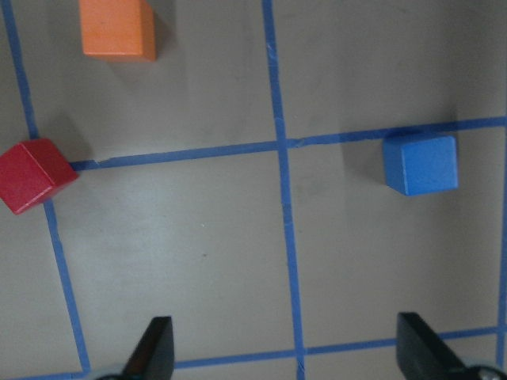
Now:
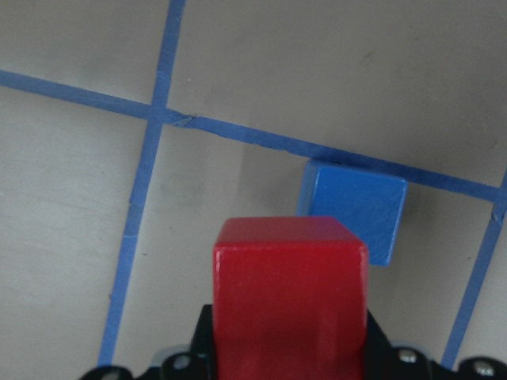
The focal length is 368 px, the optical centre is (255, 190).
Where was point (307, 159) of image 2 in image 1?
[382, 139]
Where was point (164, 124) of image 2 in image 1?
[288, 149]
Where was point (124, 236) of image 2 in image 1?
[284, 224]
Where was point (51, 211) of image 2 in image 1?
[236, 224]
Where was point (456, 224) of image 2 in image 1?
[485, 147]
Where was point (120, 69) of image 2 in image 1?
[252, 125]
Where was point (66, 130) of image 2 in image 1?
[230, 173]
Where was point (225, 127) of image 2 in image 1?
[326, 137]
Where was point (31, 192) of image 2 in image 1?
[220, 217]
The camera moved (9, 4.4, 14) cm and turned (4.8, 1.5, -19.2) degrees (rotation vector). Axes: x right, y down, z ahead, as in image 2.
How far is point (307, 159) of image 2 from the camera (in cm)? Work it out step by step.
In image 1: (382, 139)
Lens distortion: small
With the camera's turn undone = (382, 139) rotated by (-4.8, -1.5, 19.2) degrees = (376, 212)
Disparity in x = 376 − 307 = 69 px
Pixels from centre = 376 − 255 = 121 px
Depth = (focal length × move right − pixels from centre × move ahead) / disparity = (368 × 9 − 121 × 14) / 69 = (3312 − 1694) / 69 = 1618 / 69 = 23.4 cm
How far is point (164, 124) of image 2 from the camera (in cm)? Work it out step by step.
In image 1: (288, 149)
Lens distortion: small
With the camera's turn undone = (288, 149) rotated by (-4.8, -1.5, 19.2) degrees = (285, 191)
Disparity in x = 285 − 164 = 121 px
Pixels from centre = 285 − 255 = 30 px
Depth = (focal length × move right − pixels from centre × move ahead) / disparity = (368 × 9 − 30 × 14) / 121 = (3312 − 420) / 121 = 2892 / 121 = 23.9 cm
